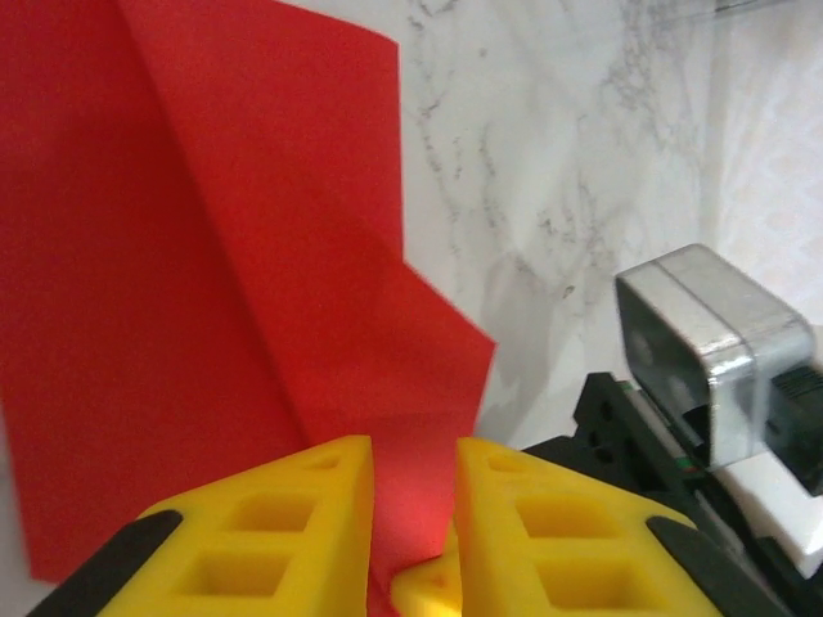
Lining my fingers up with the red paper at pixel 278,95 takes a sideways move of 30 millimeters left.
Counting only the direction the gripper points, the red paper at pixel 278,95 is ahead of the jaw tips by 46 millimeters.
